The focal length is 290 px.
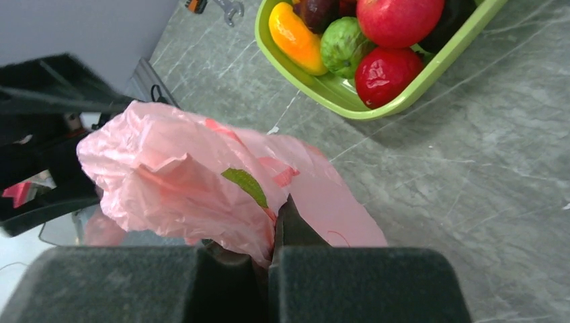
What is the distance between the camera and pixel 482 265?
0.957ft

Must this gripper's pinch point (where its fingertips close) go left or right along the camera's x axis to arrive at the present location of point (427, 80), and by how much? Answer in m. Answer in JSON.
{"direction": "right", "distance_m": 0.139}

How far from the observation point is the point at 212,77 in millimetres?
606

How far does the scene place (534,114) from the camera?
0.28 meters

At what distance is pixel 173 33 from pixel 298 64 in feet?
1.57

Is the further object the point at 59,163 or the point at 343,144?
the point at 343,144

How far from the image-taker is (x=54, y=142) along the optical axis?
0.27 m

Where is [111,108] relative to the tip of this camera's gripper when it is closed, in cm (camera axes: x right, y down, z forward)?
(-13.1, -5.9, 7.2)

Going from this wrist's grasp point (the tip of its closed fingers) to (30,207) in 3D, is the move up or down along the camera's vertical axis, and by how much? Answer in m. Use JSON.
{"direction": "down", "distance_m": 0.023}

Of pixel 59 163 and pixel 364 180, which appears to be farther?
pixel 364 180

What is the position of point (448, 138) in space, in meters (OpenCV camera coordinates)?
(0.178, -0.024, 0.326)

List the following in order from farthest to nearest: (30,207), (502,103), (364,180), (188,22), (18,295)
(188,22), (364,180), (502,103), (30,207), (18,295)

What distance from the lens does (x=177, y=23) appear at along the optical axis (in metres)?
0.73

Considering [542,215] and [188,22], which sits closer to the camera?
[542,215]

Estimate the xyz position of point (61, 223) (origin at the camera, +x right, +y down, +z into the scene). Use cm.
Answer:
(-89.2, 24.8, 112.4)

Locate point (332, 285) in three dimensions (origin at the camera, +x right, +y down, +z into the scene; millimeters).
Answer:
(4, 13, 30)

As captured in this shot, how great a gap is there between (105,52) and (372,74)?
0.74 meters

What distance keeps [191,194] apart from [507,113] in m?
0.33

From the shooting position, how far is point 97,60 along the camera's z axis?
0.75m

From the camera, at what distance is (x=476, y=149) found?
1.012 ft

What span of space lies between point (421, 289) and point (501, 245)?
32.8 cm

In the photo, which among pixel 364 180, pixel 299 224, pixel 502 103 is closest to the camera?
pixel 299 224

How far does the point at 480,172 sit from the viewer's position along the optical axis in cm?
30.3

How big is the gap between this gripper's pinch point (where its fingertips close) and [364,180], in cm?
25.0

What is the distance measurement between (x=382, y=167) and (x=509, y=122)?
0.456ft

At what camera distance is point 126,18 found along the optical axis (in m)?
0.73

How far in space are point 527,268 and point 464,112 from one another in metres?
0.17
